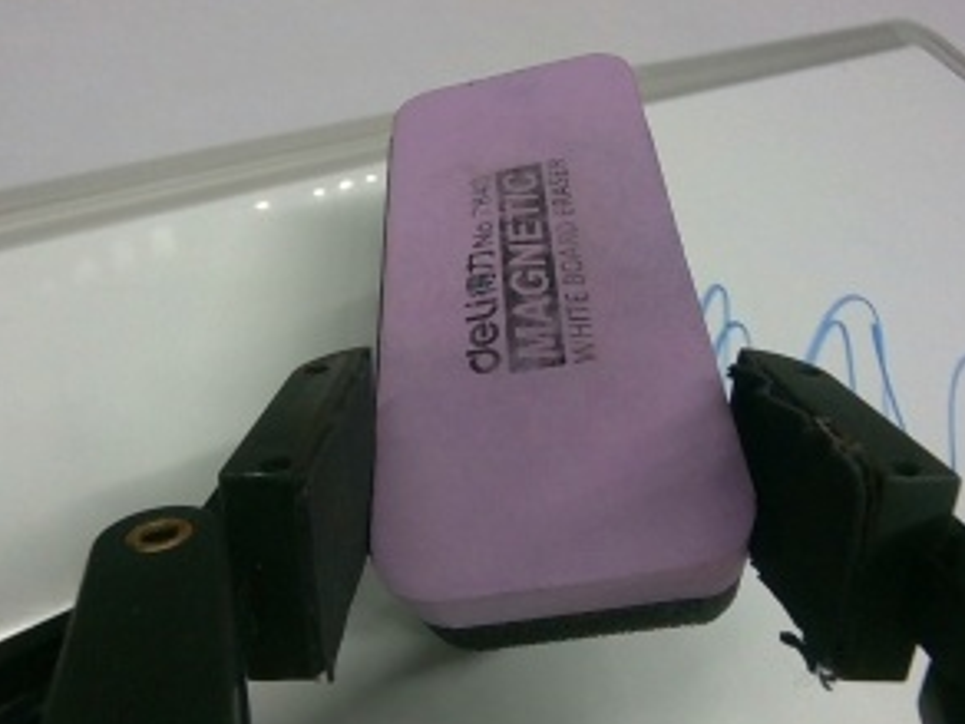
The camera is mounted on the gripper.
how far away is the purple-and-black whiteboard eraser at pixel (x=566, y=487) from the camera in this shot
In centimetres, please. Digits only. 8.3
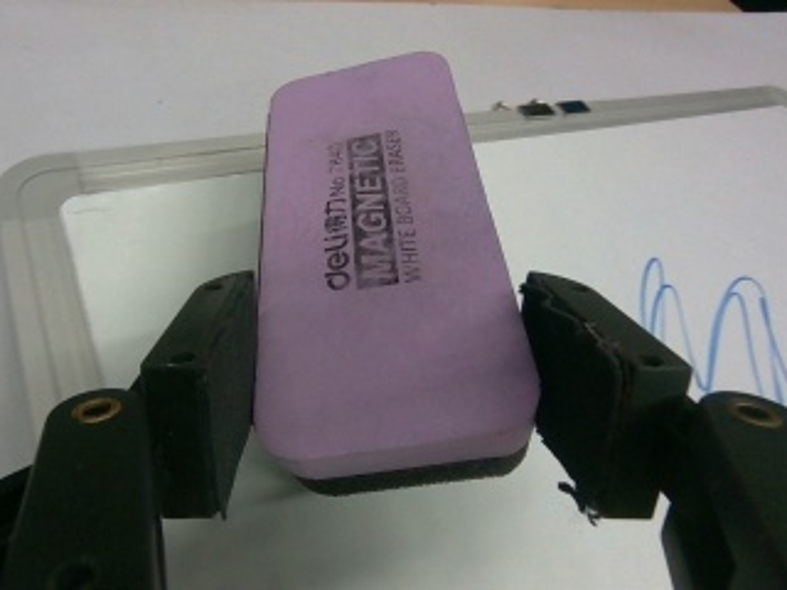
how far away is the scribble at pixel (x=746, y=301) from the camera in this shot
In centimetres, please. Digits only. 22.0
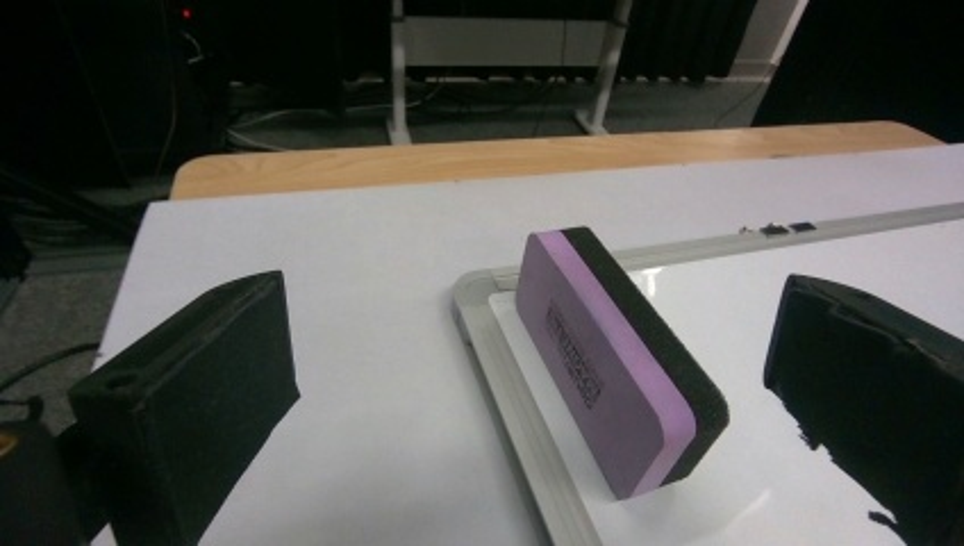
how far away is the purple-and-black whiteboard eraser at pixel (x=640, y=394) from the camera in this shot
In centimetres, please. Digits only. 16.2
